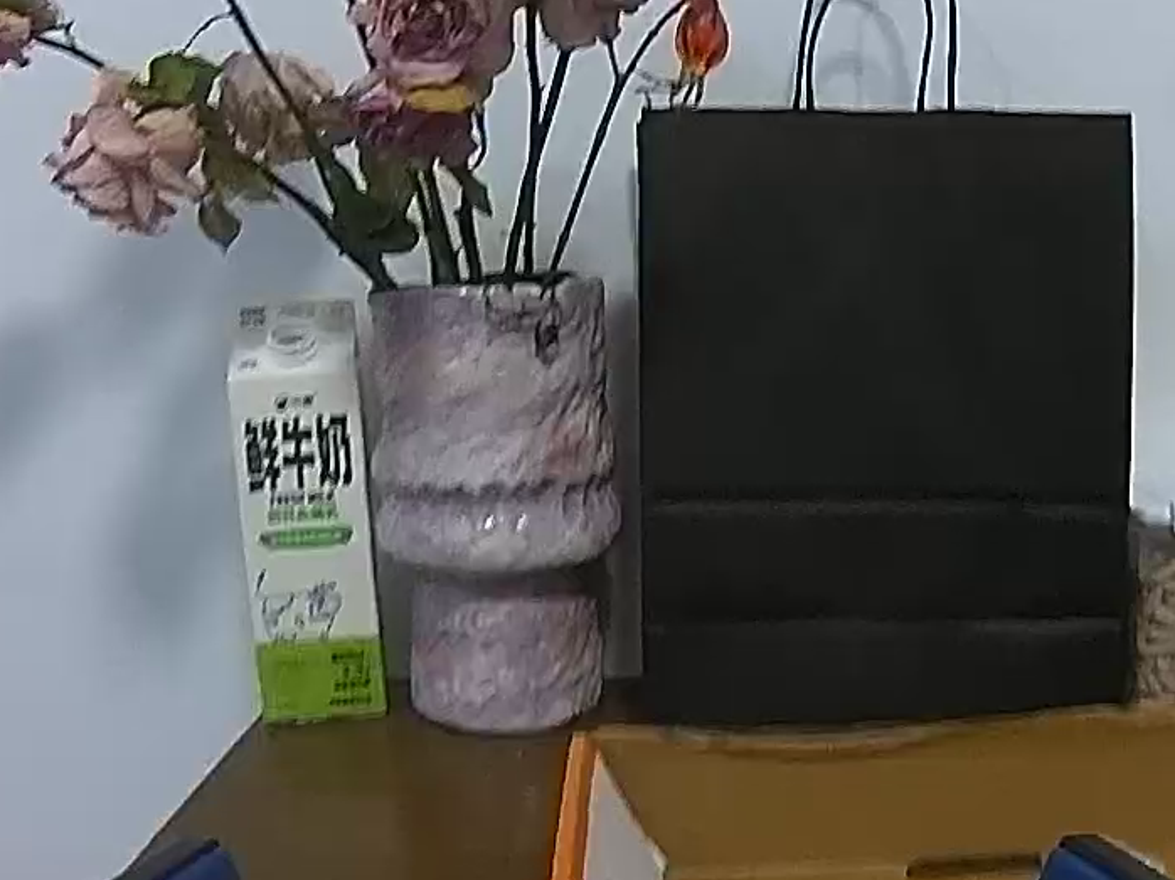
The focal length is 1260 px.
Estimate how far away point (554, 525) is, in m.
0.65
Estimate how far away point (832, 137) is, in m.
0.60
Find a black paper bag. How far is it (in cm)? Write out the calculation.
Location: (881, 303)
Edges: (640, 330), (1130, 330)
Size in pixels = 1130 - 640 = 490 px
Actual size ≈ 25.0 cm
Distance = focal length × actual size / size in pixels = 1260 × 25.0 / 490 = 64.3 cm
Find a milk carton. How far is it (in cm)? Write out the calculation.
Location: (300, 463)
Edges: (286, 303), (322, 717)
Size in pixels = √((322 - 286)² + (717 - 303)²) = 416 px
Actual size ≈ 23.6 cm
Distance = focal length × actual size / size in pixels = 1260 × 23.6 / 416 = 71.5 cm
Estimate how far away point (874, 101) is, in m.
0.69
